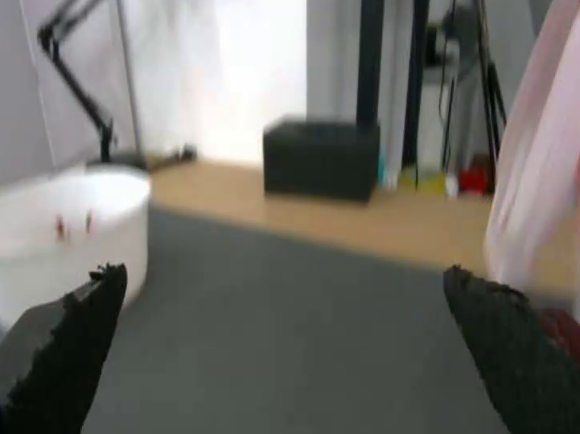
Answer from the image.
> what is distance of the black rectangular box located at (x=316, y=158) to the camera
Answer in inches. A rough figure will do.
28in
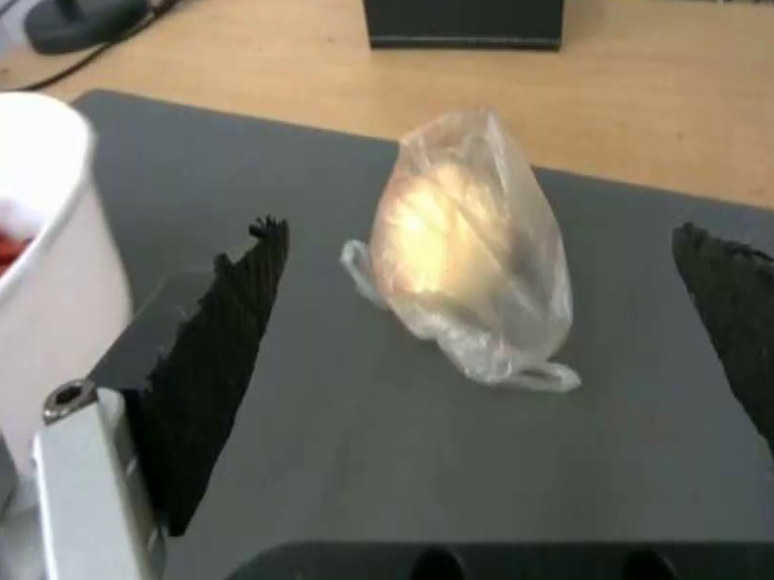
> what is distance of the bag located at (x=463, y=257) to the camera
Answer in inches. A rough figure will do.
9in
